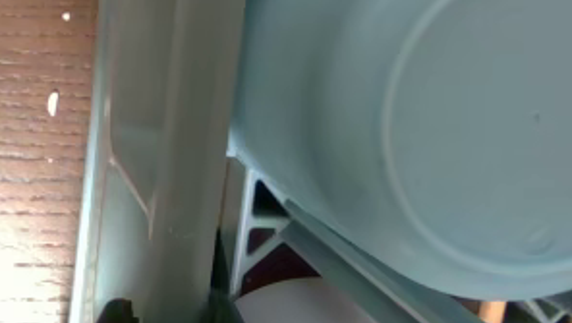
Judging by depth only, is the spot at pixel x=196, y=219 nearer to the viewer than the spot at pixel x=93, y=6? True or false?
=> true
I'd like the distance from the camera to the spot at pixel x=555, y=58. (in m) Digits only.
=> 0.089
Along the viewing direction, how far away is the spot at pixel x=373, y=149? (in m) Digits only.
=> 0.085
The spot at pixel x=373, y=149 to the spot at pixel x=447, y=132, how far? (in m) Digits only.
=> 0.010
